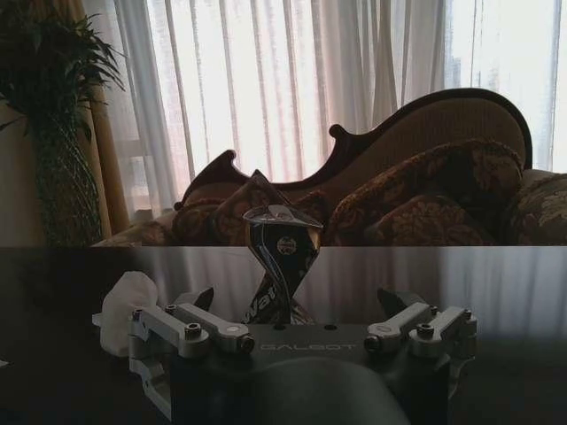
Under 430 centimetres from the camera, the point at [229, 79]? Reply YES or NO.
YES

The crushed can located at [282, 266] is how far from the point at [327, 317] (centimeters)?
10 centimetres

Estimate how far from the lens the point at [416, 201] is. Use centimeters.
127 centimetres

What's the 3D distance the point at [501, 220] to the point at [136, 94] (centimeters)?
240 centimetres

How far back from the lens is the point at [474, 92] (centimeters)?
146 centimetres

